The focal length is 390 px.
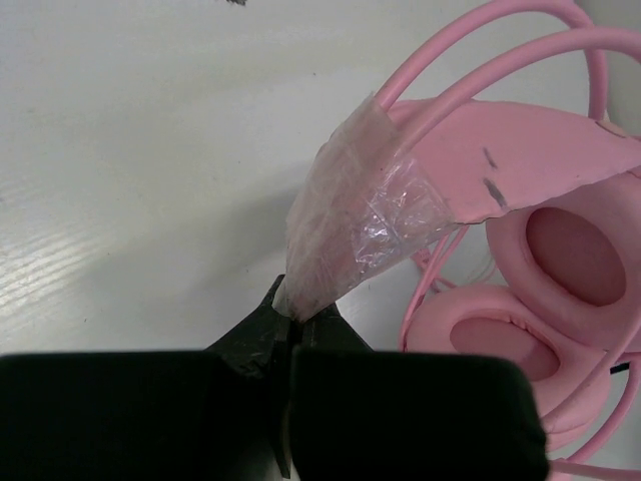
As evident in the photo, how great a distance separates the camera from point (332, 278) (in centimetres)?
9.8

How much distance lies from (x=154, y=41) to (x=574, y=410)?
1.129 feet

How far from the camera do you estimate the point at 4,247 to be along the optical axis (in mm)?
233

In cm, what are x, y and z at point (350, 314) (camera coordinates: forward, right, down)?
(35.3, 2.6, 6.3)

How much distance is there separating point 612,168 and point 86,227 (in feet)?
0.912

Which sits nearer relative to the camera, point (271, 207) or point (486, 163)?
point (486, 163)

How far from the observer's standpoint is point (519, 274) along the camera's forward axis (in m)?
0.206

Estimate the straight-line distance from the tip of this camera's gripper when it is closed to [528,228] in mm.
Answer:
121

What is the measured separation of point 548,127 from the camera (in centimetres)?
11.8

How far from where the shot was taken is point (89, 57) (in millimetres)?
263

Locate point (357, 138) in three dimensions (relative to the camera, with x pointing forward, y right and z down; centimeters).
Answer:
(10.2, 1.0, -2.7)

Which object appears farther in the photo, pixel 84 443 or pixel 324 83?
pixel 324 83

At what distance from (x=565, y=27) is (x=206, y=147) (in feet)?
1.903

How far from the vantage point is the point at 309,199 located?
0.350ft

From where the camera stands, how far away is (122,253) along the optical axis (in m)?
0.265

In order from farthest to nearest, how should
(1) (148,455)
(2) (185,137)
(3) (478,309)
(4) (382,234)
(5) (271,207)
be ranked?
(5) (271,207) > (2) (185,137) > (3) (478,309) > (4) (382,234) > (1) (148,455)

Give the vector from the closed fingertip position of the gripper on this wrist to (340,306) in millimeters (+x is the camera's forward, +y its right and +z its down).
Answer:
(199, 23, 38)

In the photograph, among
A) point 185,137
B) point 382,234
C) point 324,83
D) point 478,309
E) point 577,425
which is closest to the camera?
point 382,234

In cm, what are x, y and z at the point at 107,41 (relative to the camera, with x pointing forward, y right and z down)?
(26.9, -14.7, -14.0)

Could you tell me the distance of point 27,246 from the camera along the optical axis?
0.239 metres

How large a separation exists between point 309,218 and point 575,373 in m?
0.169

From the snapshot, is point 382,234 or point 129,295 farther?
point 129,295

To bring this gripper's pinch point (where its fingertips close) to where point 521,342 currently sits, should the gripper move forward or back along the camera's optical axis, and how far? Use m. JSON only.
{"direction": "forward", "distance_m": 0.066}

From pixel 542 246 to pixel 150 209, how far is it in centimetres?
24.5

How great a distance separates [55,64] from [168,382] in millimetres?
301

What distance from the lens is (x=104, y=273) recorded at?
0.259m

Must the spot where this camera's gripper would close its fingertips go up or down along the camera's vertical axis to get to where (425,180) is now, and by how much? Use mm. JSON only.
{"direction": "up", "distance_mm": 32}
